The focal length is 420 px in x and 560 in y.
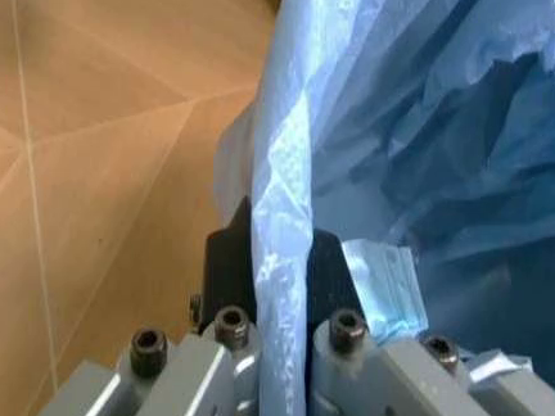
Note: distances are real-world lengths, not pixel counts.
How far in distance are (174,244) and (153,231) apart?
0.98 inches

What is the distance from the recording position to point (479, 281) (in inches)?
9.57

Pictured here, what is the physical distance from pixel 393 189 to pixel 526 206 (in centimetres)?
6.3

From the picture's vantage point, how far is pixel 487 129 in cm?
21.2

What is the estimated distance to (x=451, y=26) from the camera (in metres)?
0.19

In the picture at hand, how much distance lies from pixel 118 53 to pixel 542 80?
1.495 feet

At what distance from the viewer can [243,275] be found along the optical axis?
0.10m

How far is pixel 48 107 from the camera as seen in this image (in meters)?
0.46

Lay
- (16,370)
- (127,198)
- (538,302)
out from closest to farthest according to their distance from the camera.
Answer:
(538,302) < (16,370) < (127,198)

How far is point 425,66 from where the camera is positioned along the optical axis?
19.7 cm

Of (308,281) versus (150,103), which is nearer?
(308,281)

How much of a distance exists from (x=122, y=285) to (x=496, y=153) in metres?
0.34

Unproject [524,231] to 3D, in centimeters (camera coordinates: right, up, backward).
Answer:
(12.2, -0.9, -22.2)

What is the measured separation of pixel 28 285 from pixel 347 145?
34.1 centimetres

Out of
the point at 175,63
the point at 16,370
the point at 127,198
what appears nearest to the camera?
the point at 16,370

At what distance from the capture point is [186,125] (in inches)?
19.33

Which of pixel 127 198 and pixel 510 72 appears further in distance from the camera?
pixel 127 198

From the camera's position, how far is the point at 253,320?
0.10 m

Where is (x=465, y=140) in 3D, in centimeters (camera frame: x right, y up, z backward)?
(9.3, 2.5, -22.0)

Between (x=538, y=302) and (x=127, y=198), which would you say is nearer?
(x=538, y=302)

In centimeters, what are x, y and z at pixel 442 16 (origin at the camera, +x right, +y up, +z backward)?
(6.6, 5.8, -17.7)

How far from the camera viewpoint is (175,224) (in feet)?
1.46

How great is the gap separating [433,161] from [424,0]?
79 millimetres
